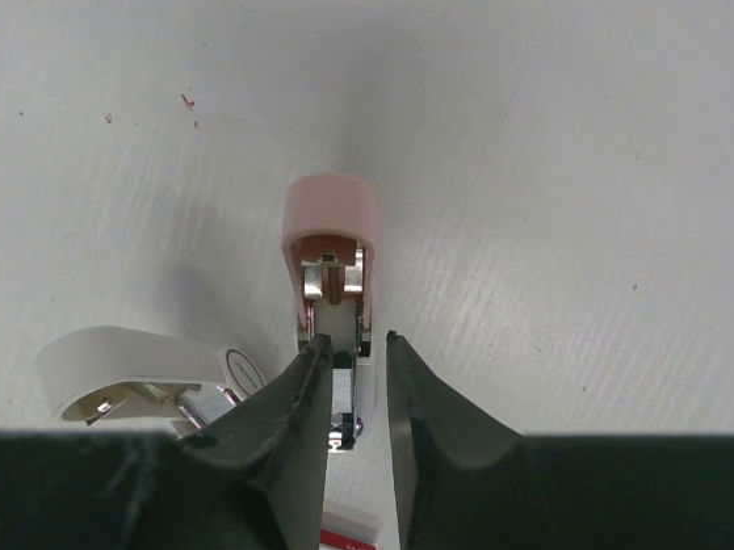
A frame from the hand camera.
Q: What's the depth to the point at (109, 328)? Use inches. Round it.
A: 5
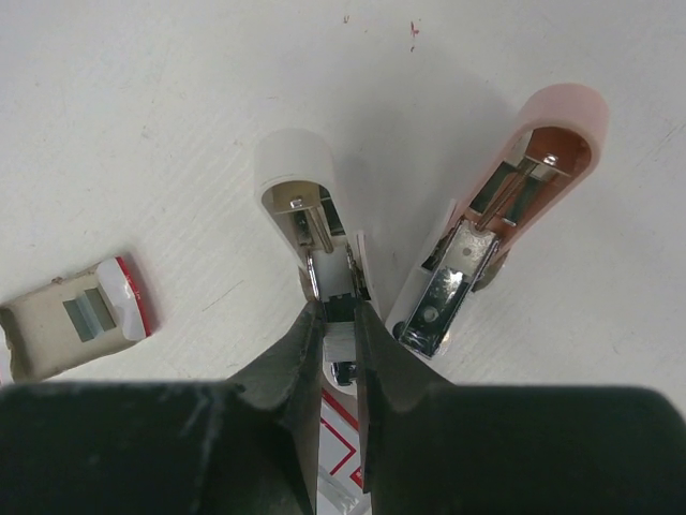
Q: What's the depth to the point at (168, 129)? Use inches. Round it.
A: 7
